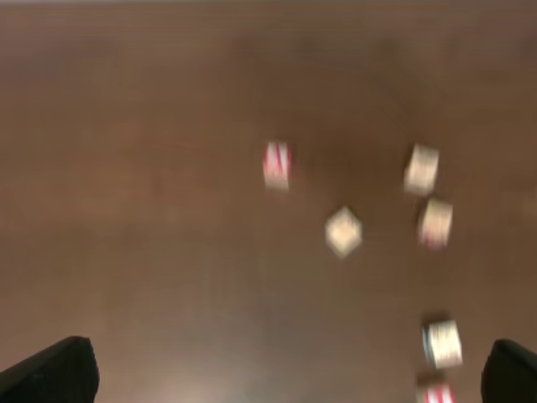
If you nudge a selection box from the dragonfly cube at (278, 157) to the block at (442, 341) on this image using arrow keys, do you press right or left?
right

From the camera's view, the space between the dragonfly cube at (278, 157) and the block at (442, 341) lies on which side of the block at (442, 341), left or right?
left

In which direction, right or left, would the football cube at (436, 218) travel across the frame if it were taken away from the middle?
right

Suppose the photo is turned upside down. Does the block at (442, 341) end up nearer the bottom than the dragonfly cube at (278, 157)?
no

